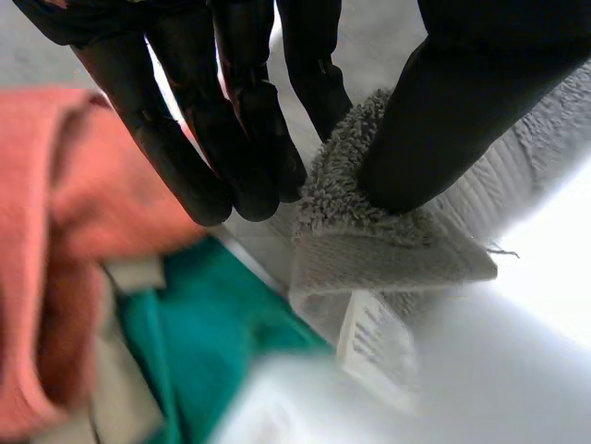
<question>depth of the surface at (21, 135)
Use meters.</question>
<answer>0.233 m.</answer>
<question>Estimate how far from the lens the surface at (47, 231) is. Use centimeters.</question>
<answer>20.4 cm.</answer>
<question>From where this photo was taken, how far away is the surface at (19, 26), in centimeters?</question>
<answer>49.5 cm.</answer>
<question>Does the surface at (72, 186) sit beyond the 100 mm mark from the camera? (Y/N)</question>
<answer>Y.</answer>
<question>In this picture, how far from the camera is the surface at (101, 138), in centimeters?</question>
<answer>26.2 cm.</answer>
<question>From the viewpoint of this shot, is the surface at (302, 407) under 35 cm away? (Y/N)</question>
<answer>Y.</answer>
